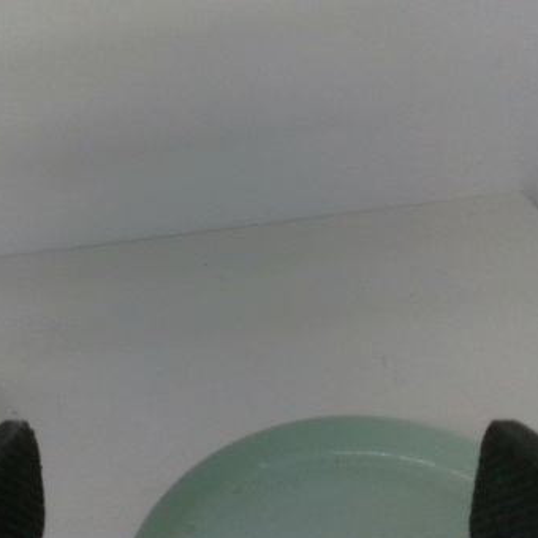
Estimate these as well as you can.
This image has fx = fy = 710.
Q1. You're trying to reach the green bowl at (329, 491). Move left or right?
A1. Right.

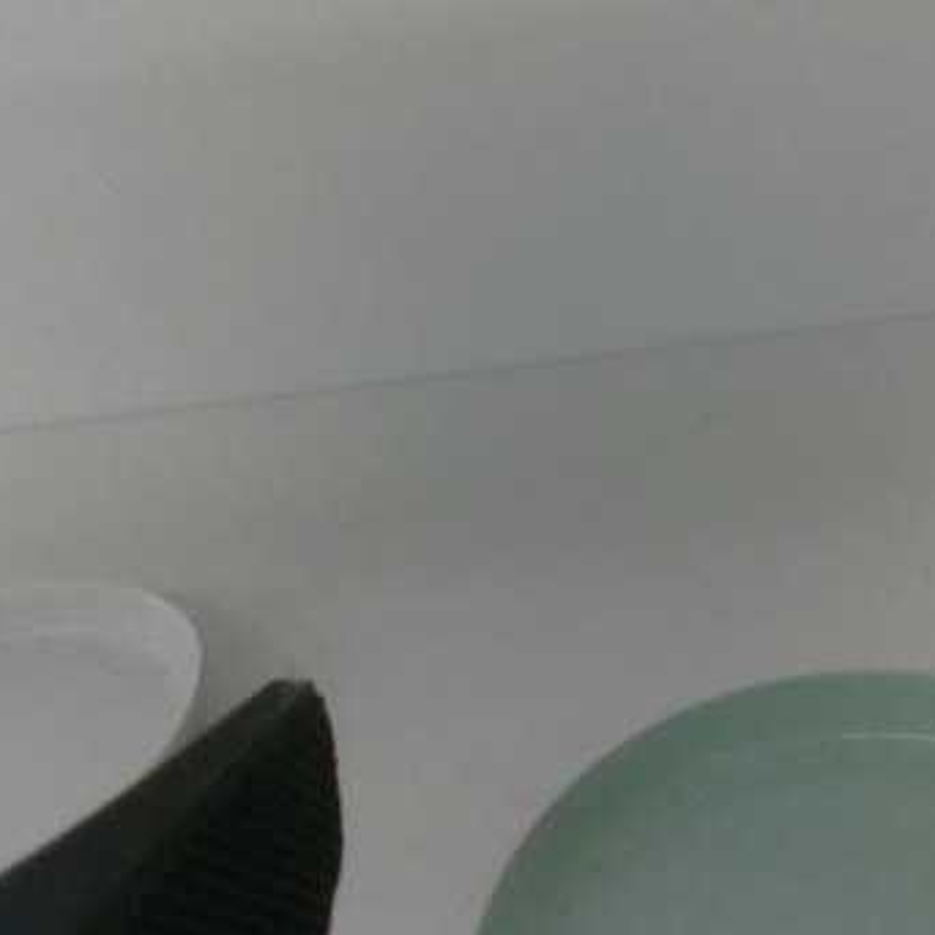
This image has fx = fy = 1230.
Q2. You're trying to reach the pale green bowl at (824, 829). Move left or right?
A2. Right.

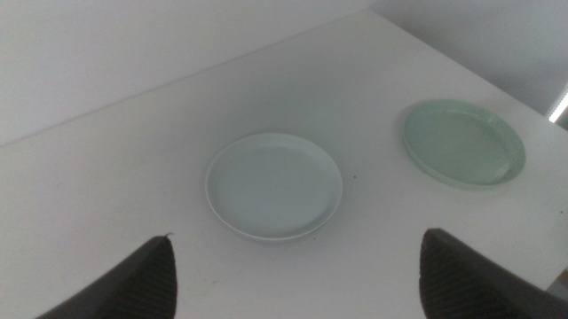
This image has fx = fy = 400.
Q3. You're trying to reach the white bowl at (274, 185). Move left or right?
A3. Left.

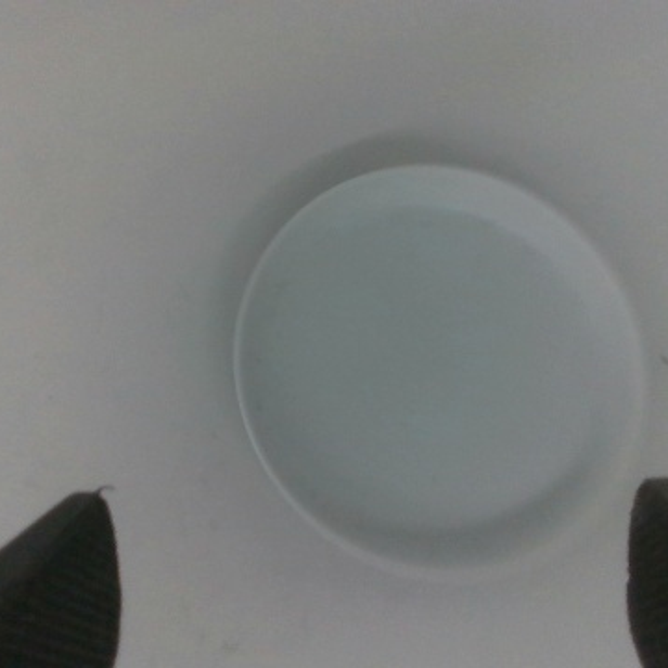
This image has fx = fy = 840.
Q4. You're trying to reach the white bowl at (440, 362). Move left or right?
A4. Right.

